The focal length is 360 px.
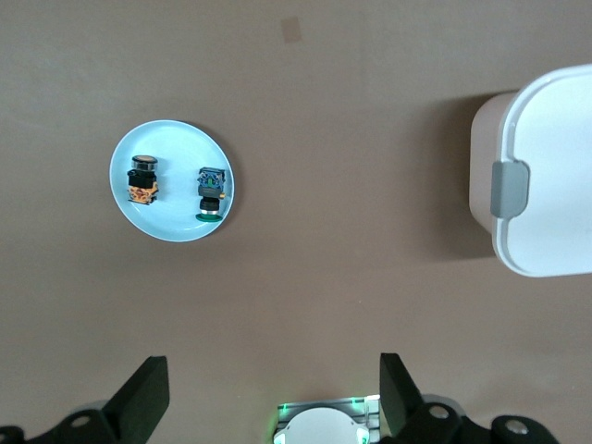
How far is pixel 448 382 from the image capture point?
679 millimetres

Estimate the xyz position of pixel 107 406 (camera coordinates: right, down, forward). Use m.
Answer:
(-0.061, 0.058, 0.114)

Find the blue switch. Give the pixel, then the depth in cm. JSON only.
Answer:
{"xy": [211, 192], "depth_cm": 52.5}

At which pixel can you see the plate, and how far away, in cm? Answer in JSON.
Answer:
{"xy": [175, 139], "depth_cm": 52.7}

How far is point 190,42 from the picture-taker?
487 millimetres

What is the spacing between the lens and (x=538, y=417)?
70.8 cm

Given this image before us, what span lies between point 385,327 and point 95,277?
20.07 inches

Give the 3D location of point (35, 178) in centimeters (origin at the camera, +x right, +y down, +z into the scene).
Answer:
(-40.7, -7.4, 54.9)

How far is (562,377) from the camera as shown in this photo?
26.61 inches

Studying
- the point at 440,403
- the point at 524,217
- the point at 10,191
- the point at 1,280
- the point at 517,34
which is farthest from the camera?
the point at 1,280

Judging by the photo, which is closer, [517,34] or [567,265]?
[567,265]

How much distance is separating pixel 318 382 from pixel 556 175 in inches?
20.36

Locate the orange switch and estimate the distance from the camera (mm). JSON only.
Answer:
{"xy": [141, 181], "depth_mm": 519}

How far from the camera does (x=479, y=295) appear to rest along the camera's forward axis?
0.618 meters

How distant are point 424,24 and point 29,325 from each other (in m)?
0.808

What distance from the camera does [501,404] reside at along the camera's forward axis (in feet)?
2.287

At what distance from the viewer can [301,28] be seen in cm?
48.1

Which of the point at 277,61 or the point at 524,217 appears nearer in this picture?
the point at 524,217

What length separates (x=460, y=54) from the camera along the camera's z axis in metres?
0.492

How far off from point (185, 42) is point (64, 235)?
0.363 metres
